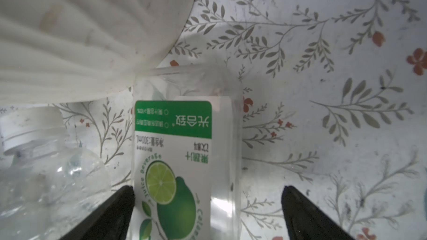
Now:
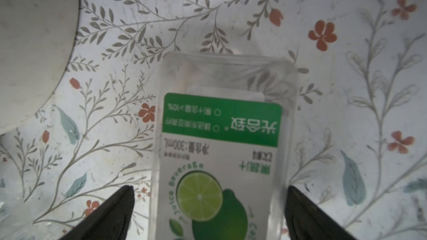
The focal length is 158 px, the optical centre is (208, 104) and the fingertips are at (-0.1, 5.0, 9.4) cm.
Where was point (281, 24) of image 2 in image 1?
[382, 45]
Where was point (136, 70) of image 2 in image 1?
[237, 63]
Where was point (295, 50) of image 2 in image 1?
[393, 70]
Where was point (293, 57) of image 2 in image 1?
[390, 76]
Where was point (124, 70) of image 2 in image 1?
[225, 62]
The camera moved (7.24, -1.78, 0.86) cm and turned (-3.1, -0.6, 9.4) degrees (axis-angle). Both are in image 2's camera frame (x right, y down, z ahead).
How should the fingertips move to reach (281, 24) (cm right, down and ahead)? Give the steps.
Match in image 1: (382, 45)
Lens distortion: small
Corrected for the turn = (382, 45) rotated by (3.1, 0.6, -9.4) degrees = (377, 5)
Disparity in x = 377 - 281 = 96 px
Pixels from centre = 377 - 208 = 169 px
Depth = (focal length * move right - pixels from centre * move ahead) / disparity = (158 * 7.24 - 169 * 0.86) / 96 = (1143.92 - 145.34) / 96 = 998.58 / 96 = 10.4 cm
Right of the camera: about 4.8 cm
Down from the camera: about -5.0 cm
From the fingertips = (right, down, depth) - fingertips = (4.8, -5.0, 10.4) - (-0.1, 5.0, 9.4) = (4.9, -10.0, 1.0) cm
Would closing now pinch that exact spot? no
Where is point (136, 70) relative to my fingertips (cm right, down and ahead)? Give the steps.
Match in image 1: (237, 63)
Lens distortion: small
Corrected for the turn = (237, 63) rotated by (3.1, 0.6, -9.4) degrees = (231, 49)
Disparity in x = 231 - 136 = 95 px
Pixels from centre = 231 - 208 = 23 px
Depth = (focal length * move right - pixels from centre * move ahead) / disparity = (158 * 7.24 - 23 * 0.86) / 95 = (1143.92 - 19.78) / 95 = 1124.14 / 95 = 11.8 cm
Right of the camera = (x - centre x) * depth / focal length = (136 - 208) * 11.8 / 158 = -5.4 cm
Down from the camera = (y - centre y) * depth / focal length = (70 - 104) * 11.8 / 158 = -2.5 cm
From the fingertips = (right, down, depth) - fingertips = (-5.4, -2.5, 11.8) - (-0.1, 5.0, 9.4) = (-5.3, -7.5, 2.4) cm
Would closing now pinch that exact spot? no
